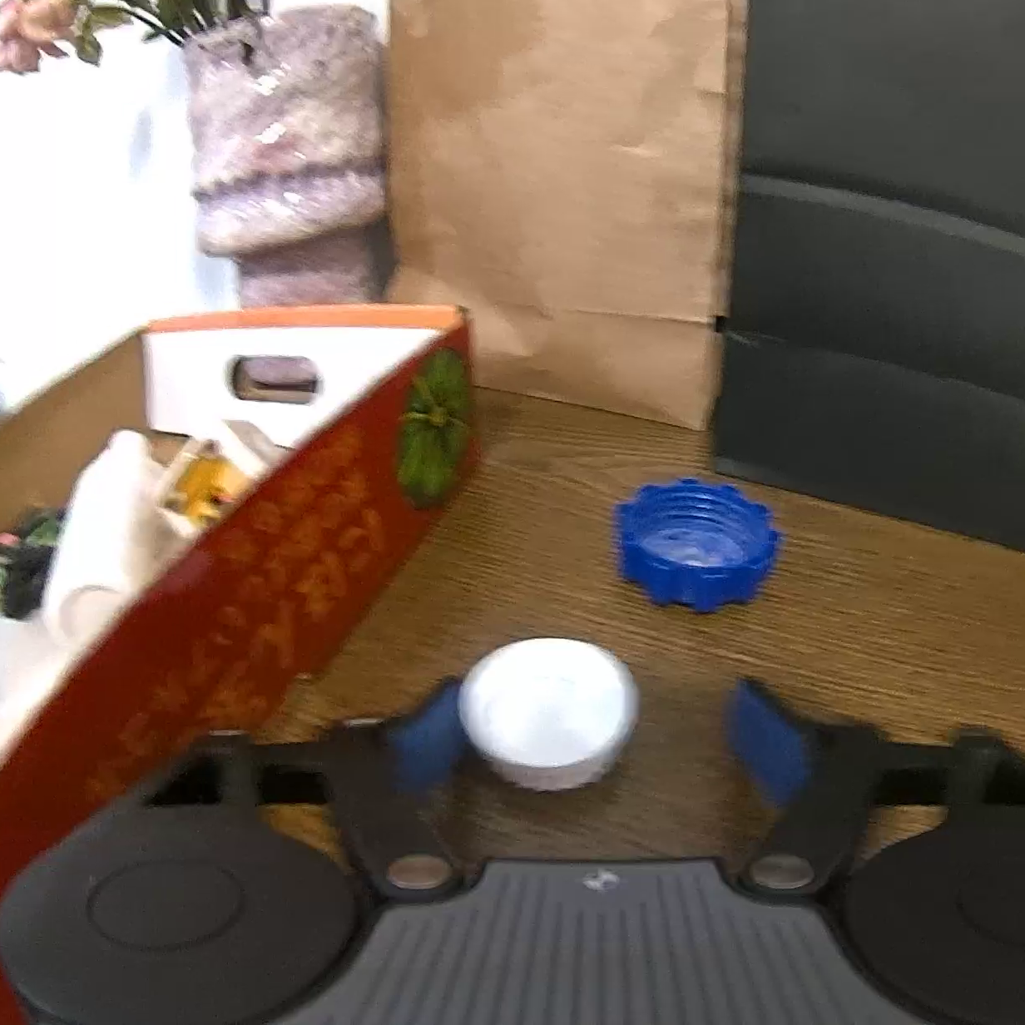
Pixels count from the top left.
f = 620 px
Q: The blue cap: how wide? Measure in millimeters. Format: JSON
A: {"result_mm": 51}
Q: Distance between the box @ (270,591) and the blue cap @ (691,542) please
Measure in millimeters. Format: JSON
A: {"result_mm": 131}
